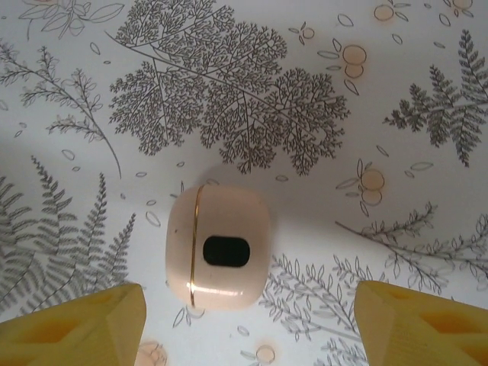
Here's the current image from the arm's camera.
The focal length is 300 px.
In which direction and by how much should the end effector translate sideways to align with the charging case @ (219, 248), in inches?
Around 0.5 inches left.
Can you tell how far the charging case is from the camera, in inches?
Looks like 4.7 inches.
